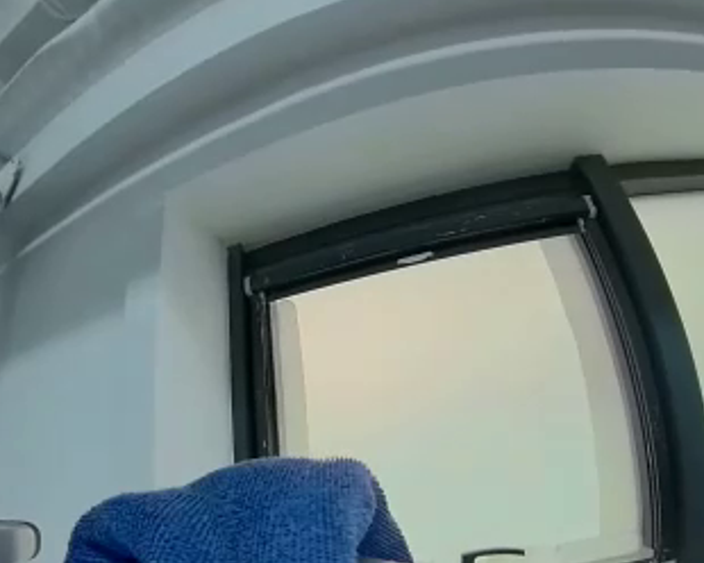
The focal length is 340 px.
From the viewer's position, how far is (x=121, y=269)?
64.2 centimetres

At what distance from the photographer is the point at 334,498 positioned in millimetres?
80

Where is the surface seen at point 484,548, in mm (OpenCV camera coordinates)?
(307, 510, 570)

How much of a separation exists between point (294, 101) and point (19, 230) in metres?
0.989

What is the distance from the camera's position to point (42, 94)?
1.768ft

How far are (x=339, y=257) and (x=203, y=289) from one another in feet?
1.071

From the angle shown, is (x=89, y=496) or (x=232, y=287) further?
(x=232, y=287)

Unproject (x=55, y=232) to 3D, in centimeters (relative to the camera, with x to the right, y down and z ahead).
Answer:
(-86.8, -20.7, 81.9)

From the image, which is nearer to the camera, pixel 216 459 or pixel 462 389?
pixel 216 459

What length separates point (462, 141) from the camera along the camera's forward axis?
75.9cm

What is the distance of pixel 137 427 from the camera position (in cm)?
45.2

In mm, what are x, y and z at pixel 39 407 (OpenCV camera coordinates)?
(-716, 257, 543)

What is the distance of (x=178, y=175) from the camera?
2.340 ft

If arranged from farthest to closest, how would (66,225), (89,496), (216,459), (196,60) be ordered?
(66,225), (196,60), (216,459), (89,496)

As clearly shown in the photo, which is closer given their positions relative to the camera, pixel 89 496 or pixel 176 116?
pixel 89 496

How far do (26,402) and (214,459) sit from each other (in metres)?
0.539

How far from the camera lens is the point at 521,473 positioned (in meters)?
0.637

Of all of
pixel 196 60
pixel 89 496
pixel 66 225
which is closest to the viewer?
pixel 89 496

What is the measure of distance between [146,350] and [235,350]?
0.882ft

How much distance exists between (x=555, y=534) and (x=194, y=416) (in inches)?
30.52

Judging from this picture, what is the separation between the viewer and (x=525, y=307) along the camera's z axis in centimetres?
80.3

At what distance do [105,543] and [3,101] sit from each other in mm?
981

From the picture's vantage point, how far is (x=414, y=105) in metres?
0.660
